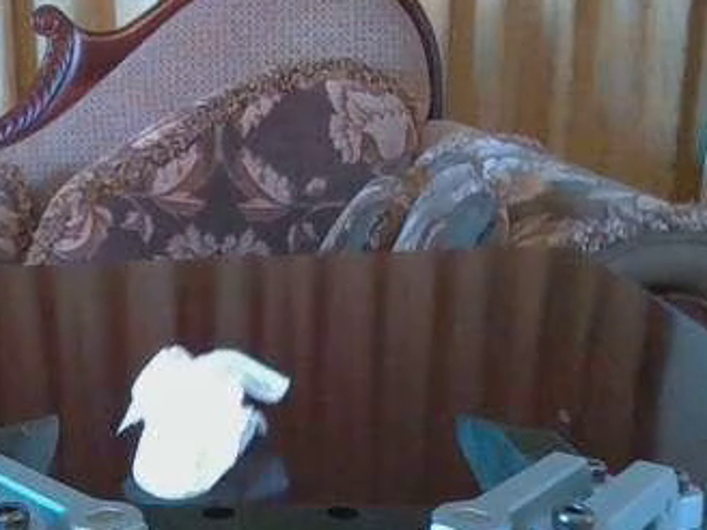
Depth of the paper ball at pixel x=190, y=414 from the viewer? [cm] It's roughly 34.3cm from the lens.
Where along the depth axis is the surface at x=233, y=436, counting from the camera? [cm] Around 34.0cm.
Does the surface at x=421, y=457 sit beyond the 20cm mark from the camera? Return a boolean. true
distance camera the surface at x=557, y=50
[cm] It's roughly 244.4cm from the lens.
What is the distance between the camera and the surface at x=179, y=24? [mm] Roughly 1669mm.
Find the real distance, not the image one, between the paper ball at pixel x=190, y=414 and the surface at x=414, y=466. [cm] Roughly 9.8cm.
